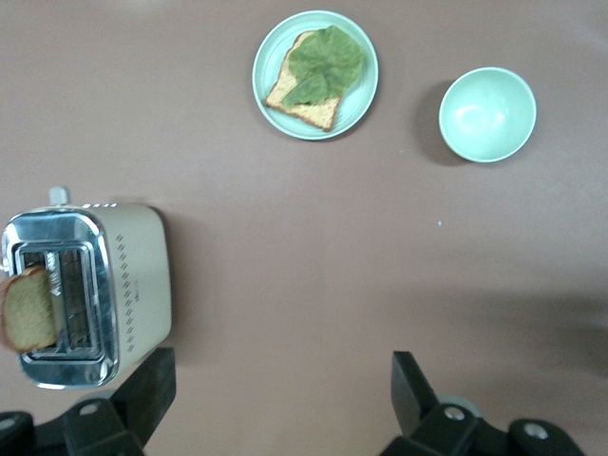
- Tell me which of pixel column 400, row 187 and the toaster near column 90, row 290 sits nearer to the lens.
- The toaster near column 90, row 290
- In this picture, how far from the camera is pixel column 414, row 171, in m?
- 0.60 m
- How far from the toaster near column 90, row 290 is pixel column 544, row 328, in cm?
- 70 cm
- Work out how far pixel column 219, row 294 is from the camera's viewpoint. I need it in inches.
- 26 in
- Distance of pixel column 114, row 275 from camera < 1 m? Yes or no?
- Yes
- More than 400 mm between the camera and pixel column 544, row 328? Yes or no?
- Yes
